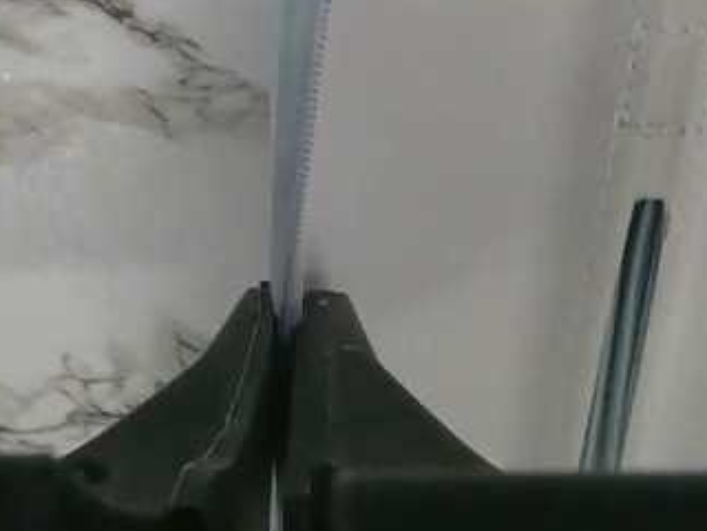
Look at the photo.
left/right shift for the pale mint-green oval clamshell case at pixel x=489, y=105 = Right by 4cm
fingertip approach distance the pale mint-green oval clamshell case at pixel x=489, y=105 = 4cm
